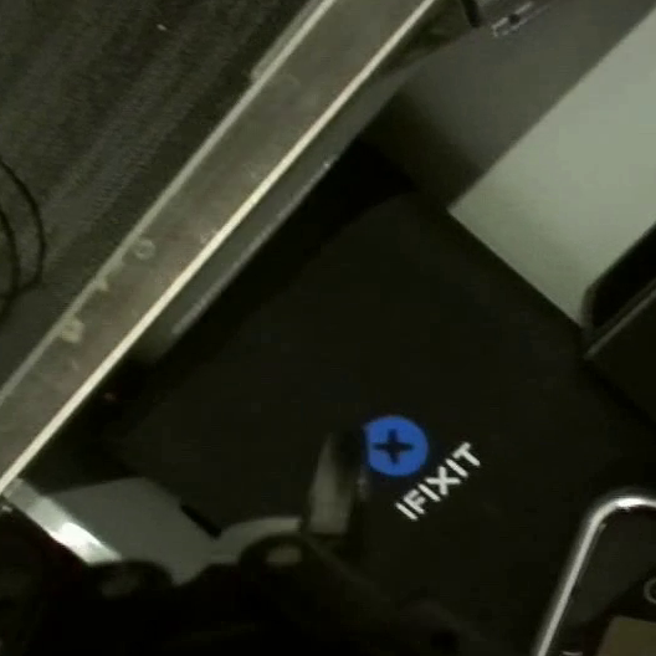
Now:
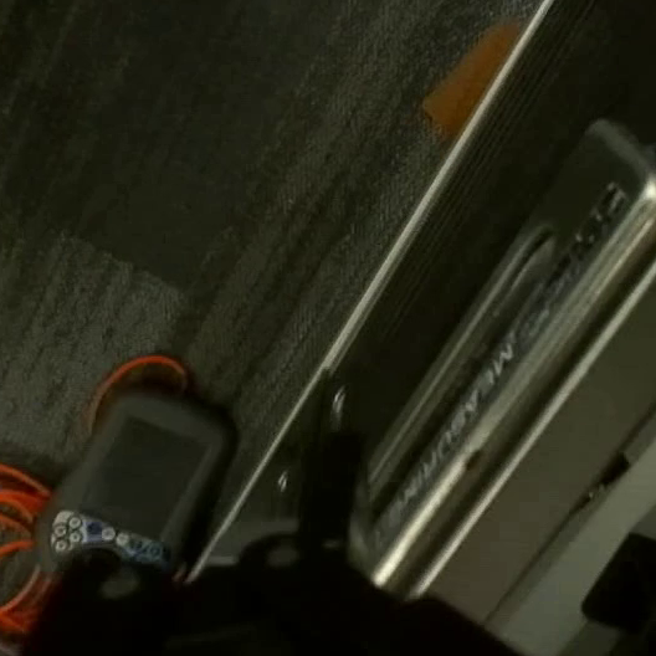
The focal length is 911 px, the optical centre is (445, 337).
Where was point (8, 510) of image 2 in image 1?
hidden
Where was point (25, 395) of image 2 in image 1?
hidden
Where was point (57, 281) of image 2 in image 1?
hidden
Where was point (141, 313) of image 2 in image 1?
hidden
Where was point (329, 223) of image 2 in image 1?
hidden
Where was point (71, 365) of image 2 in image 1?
hidden
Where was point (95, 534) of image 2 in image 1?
hidden
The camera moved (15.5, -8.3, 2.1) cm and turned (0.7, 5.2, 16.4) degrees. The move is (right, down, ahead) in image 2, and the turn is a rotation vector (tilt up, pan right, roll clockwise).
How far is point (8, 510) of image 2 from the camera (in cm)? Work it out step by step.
Same point in image 1: hidden, so can't triangulate
Depth by eye ≈ 117.4 cm
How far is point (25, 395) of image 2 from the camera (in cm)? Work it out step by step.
Same point in image 1: hidden, so can't triangulate
Depth by eye ≈ 113.3 cm
